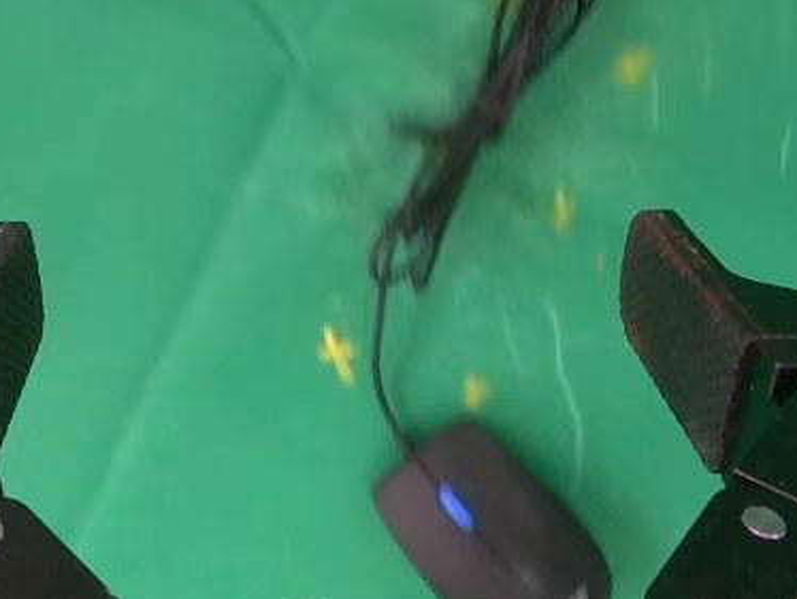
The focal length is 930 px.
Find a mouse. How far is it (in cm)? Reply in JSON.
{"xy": [491, 525], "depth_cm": 34.7}
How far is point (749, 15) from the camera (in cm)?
33.7
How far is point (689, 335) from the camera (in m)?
0.13
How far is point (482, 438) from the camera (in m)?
0.35
